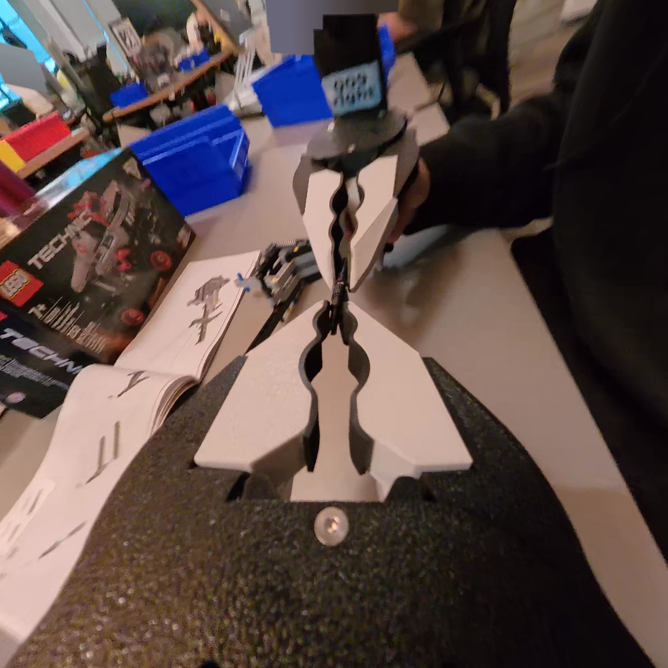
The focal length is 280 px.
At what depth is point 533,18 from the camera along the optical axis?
3.018 meters

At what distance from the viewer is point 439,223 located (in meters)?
0.300

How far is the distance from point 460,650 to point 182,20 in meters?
6.720

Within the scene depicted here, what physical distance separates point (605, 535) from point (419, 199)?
0.245 m

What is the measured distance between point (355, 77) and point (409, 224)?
0.130 m

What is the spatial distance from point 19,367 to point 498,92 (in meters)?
1.407

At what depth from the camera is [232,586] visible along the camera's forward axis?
43 millimetres

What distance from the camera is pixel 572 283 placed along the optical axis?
0.202m

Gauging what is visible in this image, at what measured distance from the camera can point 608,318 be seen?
175 millimetres

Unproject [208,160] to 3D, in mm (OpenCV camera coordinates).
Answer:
(-209, -287, 465)

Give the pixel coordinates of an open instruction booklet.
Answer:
(202,311)

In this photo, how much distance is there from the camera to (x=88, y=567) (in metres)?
0.047

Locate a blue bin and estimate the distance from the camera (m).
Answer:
[195,169], 0.475 m

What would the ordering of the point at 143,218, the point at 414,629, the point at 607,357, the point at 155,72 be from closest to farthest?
the point at 414,629 < the point at 607,357 < the point at 143,218 < the point at 155,72

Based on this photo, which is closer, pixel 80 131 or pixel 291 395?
pixel 291 395

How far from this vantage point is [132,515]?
0.055 metres

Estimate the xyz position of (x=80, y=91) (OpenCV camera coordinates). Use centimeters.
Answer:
(-231.5, -221.9, 256.3)

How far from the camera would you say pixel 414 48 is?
83.1cm

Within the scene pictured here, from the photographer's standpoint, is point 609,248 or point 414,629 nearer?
point 414,629
